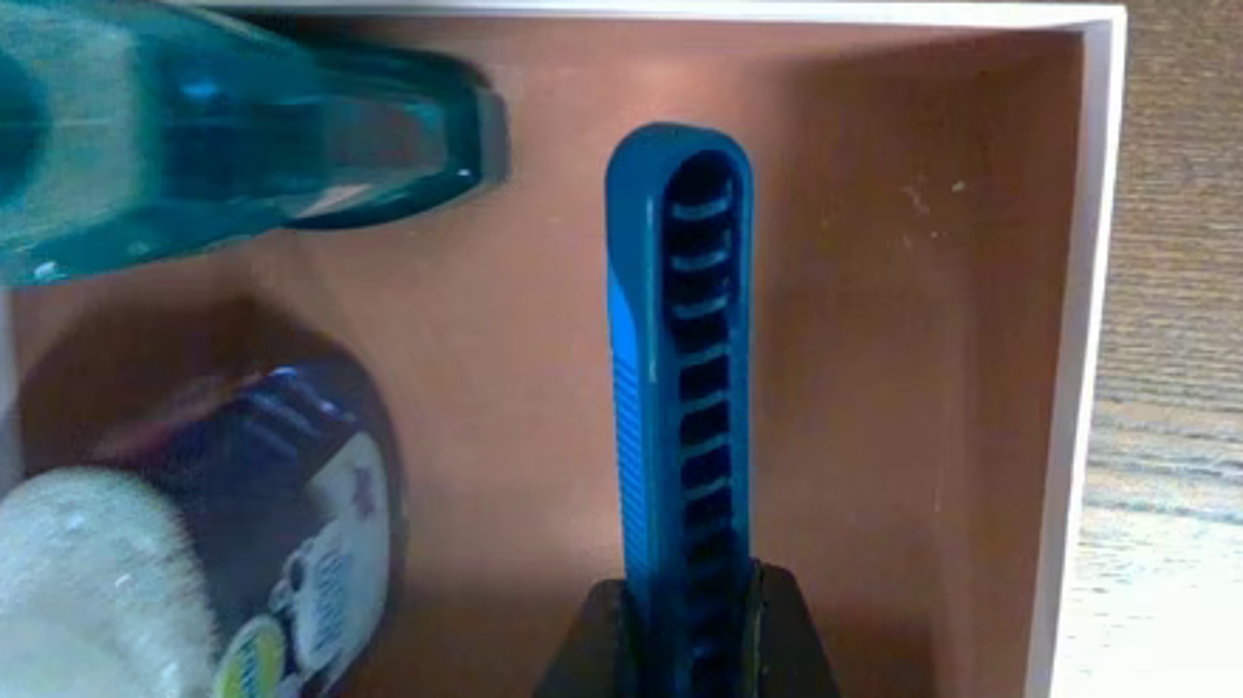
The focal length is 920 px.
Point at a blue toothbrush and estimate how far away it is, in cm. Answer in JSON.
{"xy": [679, 173], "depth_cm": 7.8}
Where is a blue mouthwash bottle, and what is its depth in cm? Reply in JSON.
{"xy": [32, 128], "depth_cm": 10.2}
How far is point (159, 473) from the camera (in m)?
0.176
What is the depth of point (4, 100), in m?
0.099
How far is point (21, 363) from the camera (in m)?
0.174
